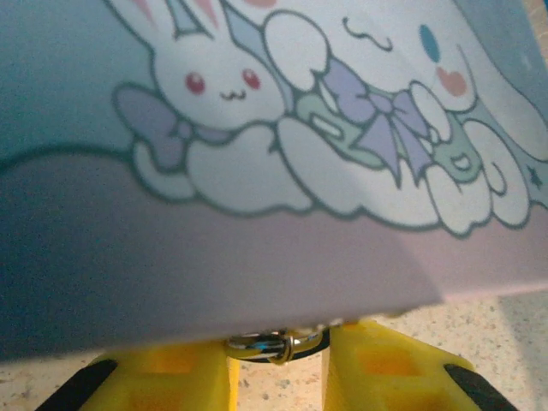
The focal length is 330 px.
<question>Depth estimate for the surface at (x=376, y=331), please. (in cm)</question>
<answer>7.6cm.</answer>
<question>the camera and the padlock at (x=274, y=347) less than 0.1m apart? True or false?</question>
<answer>True.</answer>
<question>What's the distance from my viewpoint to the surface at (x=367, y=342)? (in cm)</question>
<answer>7.1cm.</answer>
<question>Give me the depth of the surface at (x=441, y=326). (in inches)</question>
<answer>6.8in.</answer>
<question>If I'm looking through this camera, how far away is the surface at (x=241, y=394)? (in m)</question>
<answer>0.111m.</answer>
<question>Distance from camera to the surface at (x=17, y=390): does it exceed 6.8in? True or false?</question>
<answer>False.</answer>
